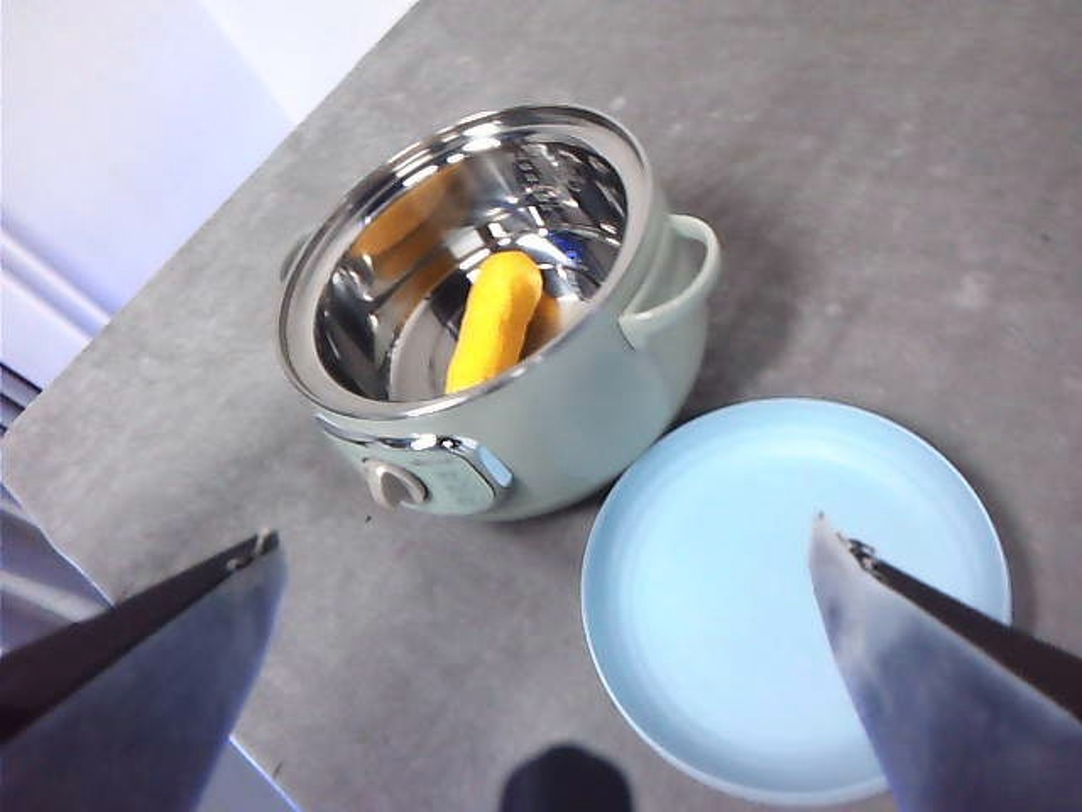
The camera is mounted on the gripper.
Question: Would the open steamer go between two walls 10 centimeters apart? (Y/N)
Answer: N.

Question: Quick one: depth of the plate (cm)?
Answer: 38.5 centimeters.

